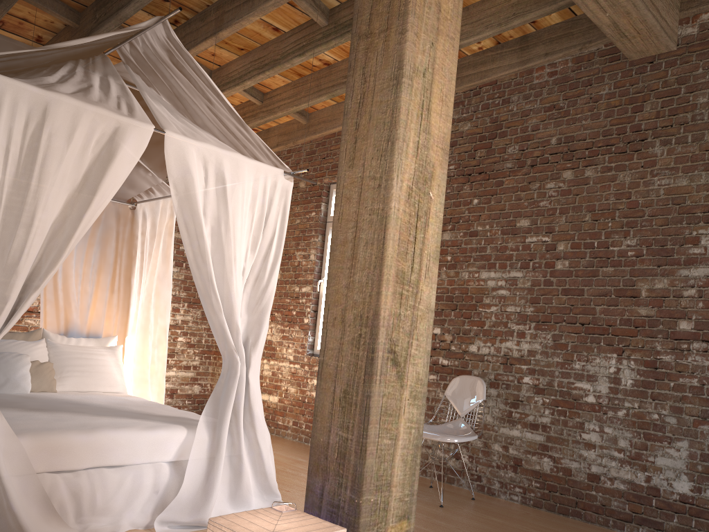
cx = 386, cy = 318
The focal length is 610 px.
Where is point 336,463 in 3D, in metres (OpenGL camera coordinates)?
(-0.16, -0.49, -2.07)

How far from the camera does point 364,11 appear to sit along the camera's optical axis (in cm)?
219

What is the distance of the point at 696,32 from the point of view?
3.95 meters

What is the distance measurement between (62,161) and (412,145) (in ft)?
5.77

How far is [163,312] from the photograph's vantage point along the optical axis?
16.0 feet

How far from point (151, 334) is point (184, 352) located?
2.29 m

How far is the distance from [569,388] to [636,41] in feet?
7.53

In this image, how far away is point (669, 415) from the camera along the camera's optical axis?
384 centimetres

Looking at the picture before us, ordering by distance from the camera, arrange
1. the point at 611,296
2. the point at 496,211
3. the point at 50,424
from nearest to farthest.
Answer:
the point at 50,424 → the point at 611,296 → the point at 496,211

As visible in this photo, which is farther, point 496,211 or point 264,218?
point 496,211

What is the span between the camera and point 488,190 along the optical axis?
493 cm

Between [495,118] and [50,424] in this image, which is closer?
[50,424]

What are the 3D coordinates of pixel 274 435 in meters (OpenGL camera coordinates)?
(-1.17, -1.24, -6.50)

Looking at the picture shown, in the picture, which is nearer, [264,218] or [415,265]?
[415,265]

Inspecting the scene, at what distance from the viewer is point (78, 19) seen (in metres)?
4.78

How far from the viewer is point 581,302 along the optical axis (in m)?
4.31

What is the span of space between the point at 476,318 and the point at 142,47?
9.79ft

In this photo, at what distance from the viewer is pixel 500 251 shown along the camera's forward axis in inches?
189

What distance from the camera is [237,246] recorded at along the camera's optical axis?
3.53 metres

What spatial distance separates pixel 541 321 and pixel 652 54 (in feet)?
6.27

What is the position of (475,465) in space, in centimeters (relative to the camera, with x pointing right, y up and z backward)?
(71, -114, -477)

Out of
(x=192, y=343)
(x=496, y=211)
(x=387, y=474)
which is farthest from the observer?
(x=192, y=343)

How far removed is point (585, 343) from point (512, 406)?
0.74m
